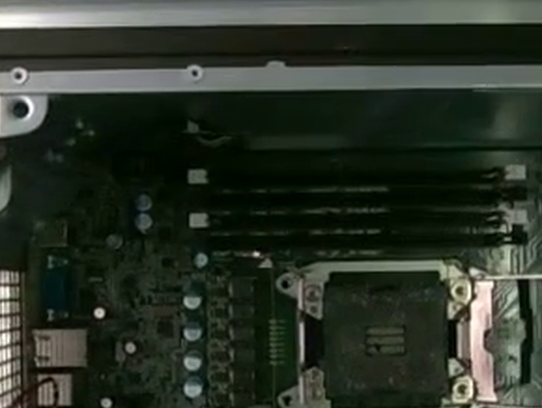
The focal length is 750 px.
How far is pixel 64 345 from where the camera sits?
0.319 m

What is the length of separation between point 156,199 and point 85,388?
9.4 centimetres

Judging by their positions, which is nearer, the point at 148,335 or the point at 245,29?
the point at 245,29

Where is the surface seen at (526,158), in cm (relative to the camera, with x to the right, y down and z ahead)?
(12.3, -2.2, 36.6)

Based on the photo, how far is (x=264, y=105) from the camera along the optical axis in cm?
24.3

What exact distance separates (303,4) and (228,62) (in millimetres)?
192

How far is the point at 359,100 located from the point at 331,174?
12.6 cm

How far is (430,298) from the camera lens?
35.4cm

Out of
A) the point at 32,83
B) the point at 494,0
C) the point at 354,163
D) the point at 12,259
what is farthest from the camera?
the point at 494,0

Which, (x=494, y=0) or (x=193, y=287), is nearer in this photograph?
(x=193, y=287)

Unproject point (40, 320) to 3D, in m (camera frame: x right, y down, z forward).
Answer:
(-0.105, 0.053, 0.332)

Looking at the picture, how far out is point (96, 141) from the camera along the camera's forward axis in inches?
12.64

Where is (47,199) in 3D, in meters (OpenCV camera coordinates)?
(-0.087, -0.002, 0.288)

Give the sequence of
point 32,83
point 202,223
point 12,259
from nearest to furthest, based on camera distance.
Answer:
1. point 32,83
2. point 12,259
3. point 202,223

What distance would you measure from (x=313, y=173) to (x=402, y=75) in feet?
0.485

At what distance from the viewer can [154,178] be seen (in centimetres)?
35.4

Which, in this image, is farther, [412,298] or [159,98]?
[412,298]

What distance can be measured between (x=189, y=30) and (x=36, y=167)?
0.259 feet

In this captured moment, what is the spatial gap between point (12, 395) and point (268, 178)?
0.151m

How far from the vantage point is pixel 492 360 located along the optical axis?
34.2 cm

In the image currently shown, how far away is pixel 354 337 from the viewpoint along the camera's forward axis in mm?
352

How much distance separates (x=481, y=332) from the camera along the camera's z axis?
13.60 inches

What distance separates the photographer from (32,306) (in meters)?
0.331
